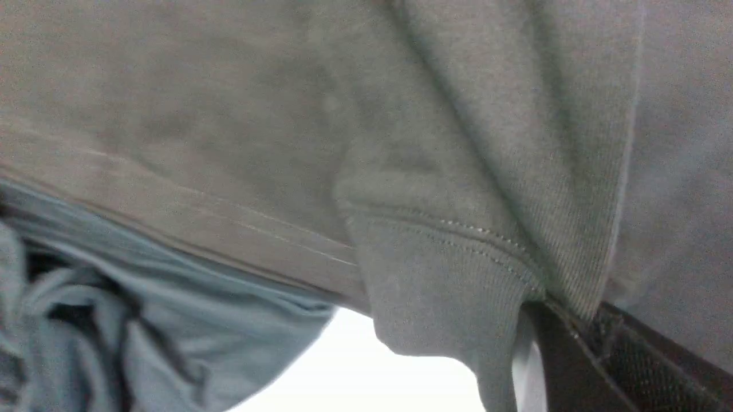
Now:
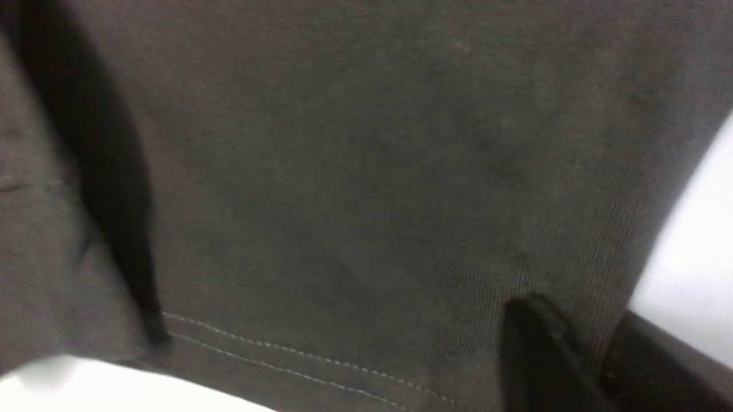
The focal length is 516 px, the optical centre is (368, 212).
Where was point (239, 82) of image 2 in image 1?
out of view
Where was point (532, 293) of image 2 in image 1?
moved
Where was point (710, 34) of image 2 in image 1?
out of view
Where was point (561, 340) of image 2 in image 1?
on the gripper
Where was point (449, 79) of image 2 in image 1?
out of view
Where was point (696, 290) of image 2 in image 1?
out of view
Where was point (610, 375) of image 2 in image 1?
on the gripper
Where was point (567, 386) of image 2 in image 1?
on the gripper
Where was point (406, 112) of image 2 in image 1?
out of view
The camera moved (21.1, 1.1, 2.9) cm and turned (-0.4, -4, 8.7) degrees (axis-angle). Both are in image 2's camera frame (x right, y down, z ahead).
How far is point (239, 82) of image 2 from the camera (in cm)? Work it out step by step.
In image 1: out of view, so can't triangulate
Depth by eye ~ 12.7 cm
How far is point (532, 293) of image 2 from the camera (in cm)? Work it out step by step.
In image 1: it moved, so can't triangulate
Depth by eye ~ 11.8 cm
